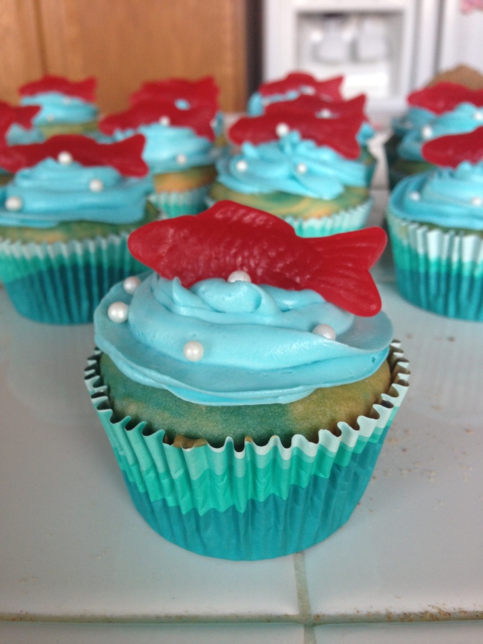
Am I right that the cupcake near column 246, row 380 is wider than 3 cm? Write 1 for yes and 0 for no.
1

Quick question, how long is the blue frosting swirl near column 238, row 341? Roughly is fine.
A ruler laid along the blue frosting swirl near column 238, row 341 would read about 6 cm.

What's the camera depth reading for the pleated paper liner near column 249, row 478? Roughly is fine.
The z-distance from the camera to the pleated paper liner near column 249, row 478 is 20 cm.

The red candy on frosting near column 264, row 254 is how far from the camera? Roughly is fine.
The distance between the lens and the red candy on frosting near column 264, row 254 is 22 cm.

